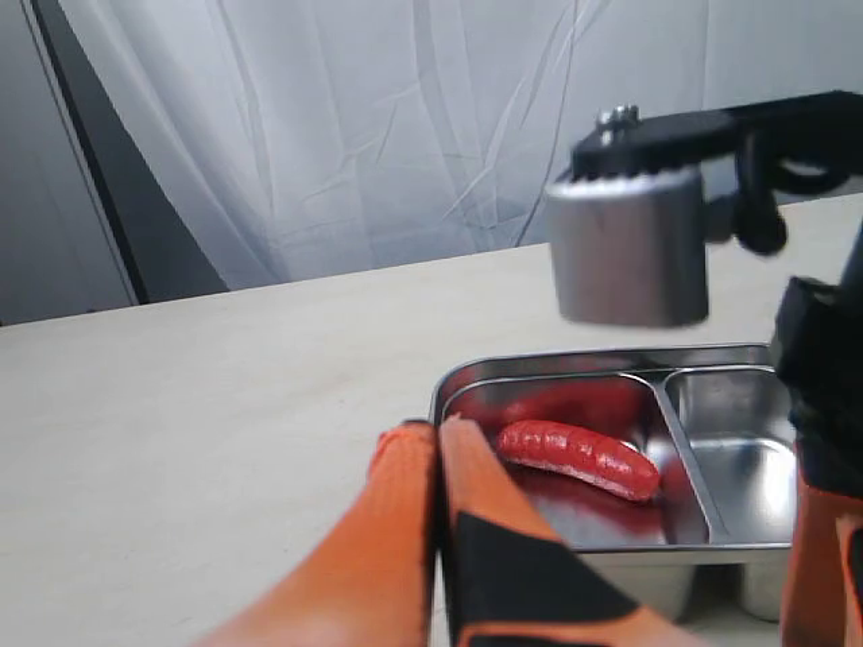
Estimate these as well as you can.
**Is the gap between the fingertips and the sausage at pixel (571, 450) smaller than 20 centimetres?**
No

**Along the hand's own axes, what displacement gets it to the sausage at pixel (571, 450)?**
Right: 8.1 centimetres / down: 14.9 centimetres / forward: 23.0 centimetres

